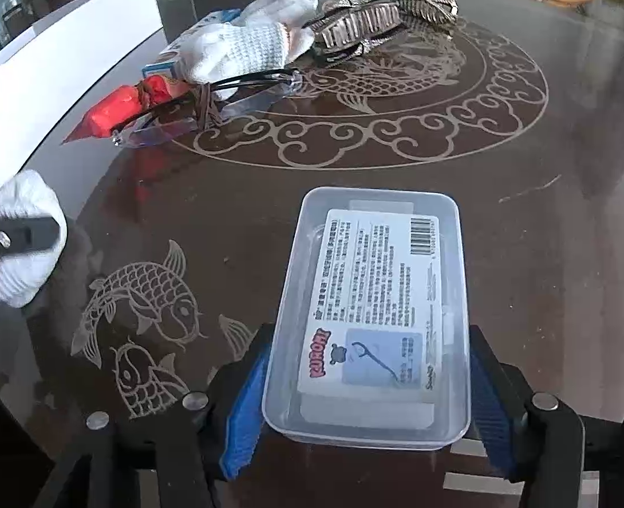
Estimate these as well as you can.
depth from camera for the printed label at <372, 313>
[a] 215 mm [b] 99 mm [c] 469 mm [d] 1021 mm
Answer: [b]
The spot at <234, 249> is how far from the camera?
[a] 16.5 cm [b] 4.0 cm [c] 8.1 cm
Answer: [a]
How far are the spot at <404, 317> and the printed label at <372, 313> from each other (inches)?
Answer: 0.4 in
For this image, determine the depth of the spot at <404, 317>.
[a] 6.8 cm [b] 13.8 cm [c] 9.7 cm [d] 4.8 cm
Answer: [c]
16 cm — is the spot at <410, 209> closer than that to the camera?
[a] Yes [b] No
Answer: [a]
